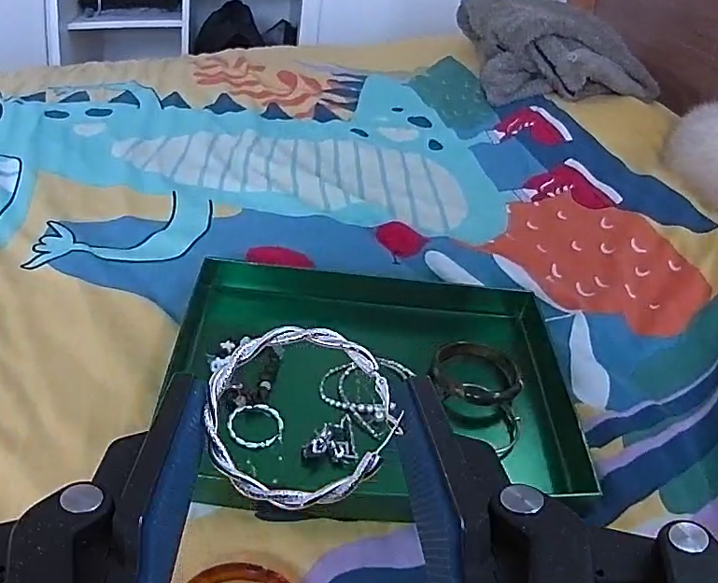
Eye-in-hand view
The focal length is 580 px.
Operator: Is the grey blanket @ (x=555, y=51) less than 40 centimeters out from the lens? Reply YES or NO.
Robot: NO
Operator: Who's farther from the camera here, the green tray @ (x=559, y=424) or point (x=380, y=193)?
Robot: point (x=380, y=193)
Operator: Using depth, how far is point (x=428, y=364) from the grey blanket @ (x=555, y=51), in centimeters? Roughly is fine. Just the number.
Robot: 61
Operator: Say the depth of point (x=658, y=46). (in centimeters) Roughly is fine. Just the number.
Robot: 104
